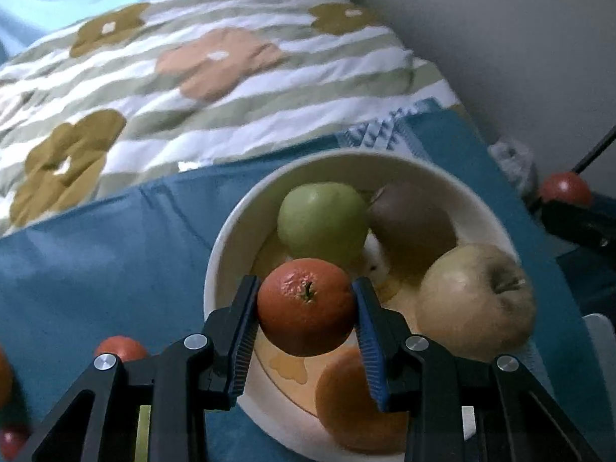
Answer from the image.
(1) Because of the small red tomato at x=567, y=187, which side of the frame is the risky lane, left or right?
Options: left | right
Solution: right
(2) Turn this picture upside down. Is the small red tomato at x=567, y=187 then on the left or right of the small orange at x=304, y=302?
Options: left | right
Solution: left
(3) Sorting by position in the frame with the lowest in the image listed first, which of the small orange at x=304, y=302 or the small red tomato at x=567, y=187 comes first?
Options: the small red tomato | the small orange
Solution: the small orange
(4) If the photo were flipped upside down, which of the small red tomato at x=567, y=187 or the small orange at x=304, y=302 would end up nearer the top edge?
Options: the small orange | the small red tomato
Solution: the small orange
